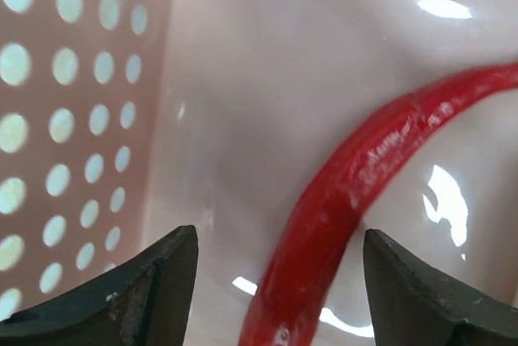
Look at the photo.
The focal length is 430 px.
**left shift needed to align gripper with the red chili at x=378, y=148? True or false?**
false

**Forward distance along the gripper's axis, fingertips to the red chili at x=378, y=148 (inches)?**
0.5 inches

